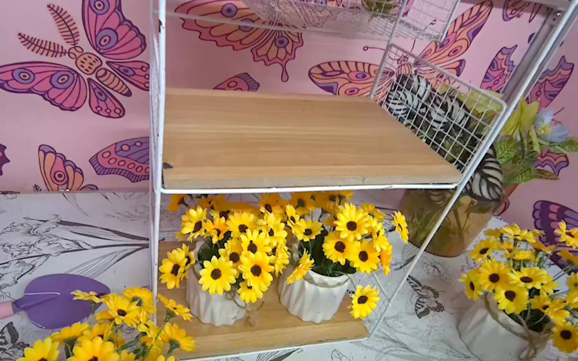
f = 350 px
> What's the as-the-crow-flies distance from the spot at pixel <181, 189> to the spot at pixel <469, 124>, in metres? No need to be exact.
0.44 m
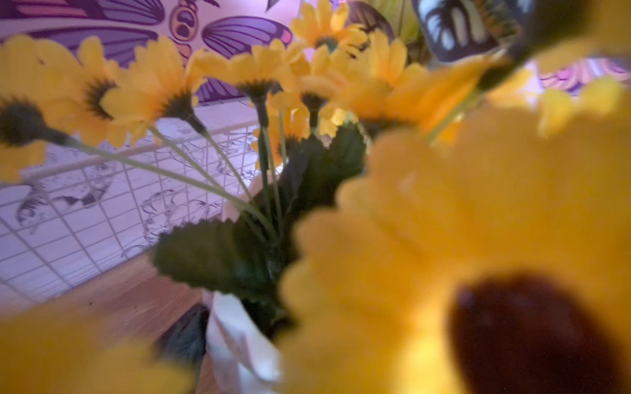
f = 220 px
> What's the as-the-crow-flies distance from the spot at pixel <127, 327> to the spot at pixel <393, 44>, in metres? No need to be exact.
0.17 m
